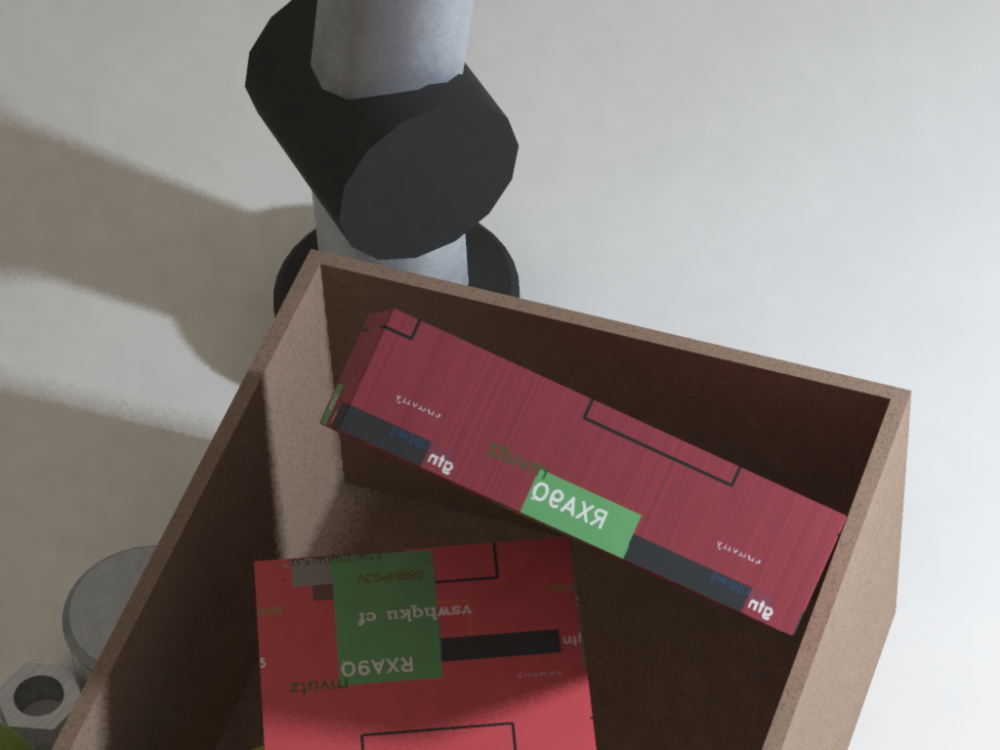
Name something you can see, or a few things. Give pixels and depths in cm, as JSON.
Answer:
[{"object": "nut", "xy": [32, 690], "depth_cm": 180.1}]

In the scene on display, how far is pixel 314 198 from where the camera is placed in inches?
73.57

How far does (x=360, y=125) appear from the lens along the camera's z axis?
177.4cm

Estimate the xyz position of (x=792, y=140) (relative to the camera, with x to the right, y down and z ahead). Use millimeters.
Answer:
(163, -131, 2041)

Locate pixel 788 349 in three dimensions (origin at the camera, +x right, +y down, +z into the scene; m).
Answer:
(0.153, -0.014, 1.940)

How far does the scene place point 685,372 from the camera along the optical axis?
5.673 ft

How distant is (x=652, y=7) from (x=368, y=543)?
42.2 centimetres

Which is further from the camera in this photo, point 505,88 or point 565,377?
point 505,88

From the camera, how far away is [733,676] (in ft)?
5.900

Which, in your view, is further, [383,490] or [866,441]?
[383,490]

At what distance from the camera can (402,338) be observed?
4.968 feet

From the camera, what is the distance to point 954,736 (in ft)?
5.818

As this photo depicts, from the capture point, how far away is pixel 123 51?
2.109m

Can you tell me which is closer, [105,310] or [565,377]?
[565,377]

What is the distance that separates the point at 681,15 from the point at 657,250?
0.185 metres

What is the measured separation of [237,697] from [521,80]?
45.5cm

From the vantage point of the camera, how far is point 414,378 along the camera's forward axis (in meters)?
1.515

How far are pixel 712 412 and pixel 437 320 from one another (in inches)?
5.53
